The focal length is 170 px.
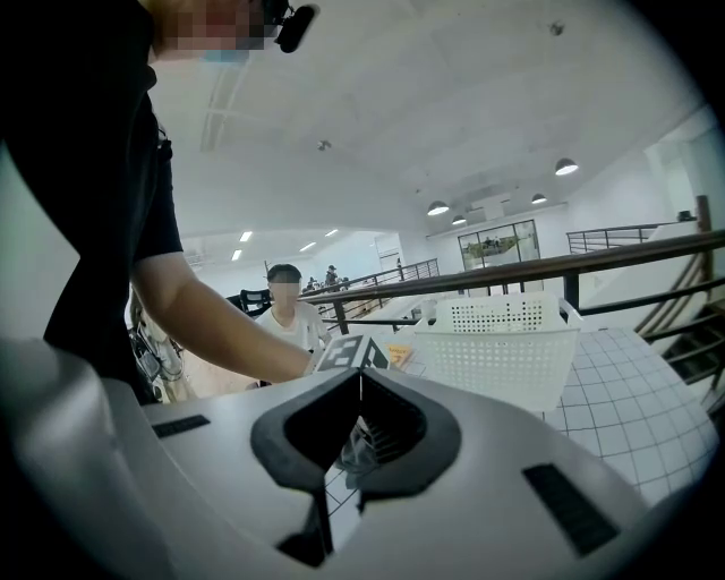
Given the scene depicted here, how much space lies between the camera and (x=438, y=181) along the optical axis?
447.8 cm

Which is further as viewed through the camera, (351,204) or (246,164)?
(351,204)

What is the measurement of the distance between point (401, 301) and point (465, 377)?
4515 mm

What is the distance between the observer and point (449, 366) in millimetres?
361

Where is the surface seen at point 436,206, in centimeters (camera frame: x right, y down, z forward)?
(173.8, -188.8, 358.8)

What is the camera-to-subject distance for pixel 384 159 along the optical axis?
10.906 feet

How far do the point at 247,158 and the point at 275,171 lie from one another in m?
0.56

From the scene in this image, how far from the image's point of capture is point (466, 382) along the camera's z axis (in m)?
0.34

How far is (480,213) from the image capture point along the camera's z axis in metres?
5.39

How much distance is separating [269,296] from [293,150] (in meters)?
2.92

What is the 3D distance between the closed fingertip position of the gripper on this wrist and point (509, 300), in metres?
0.56

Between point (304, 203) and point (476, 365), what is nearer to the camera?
point (476, 365)

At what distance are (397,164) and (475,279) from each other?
13.558 ft

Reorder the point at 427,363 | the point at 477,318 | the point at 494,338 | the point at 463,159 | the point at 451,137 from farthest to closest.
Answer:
1. the point at 463,159
2. the point at 451,137
3. the point at 477,318
4. the point at 427,363
5. the point at 494,338

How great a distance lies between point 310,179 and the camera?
3053 millimetres

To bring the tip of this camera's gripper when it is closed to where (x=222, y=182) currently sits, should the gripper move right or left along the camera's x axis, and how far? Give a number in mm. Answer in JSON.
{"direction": "left", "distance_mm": 2203}

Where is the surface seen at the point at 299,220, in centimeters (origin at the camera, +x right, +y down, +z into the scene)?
(-123.4, -132.6, 313.2)

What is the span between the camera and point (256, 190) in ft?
7.97

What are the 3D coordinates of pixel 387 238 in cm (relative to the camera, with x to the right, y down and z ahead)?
(88.6, -169.0, 571.1)

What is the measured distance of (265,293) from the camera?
118.1cm

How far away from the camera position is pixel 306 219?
3220mm

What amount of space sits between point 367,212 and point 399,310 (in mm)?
2747

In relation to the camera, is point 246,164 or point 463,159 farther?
point 463,159

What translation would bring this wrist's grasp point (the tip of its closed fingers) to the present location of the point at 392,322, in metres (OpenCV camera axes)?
(0.207, 0.177, 0.998)

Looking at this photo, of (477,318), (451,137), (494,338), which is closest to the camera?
(494,338)

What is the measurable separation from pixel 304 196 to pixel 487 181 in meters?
5.83

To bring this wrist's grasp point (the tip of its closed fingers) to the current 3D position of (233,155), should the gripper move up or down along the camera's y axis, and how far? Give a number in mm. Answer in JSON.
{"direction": "up", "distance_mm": 2159}
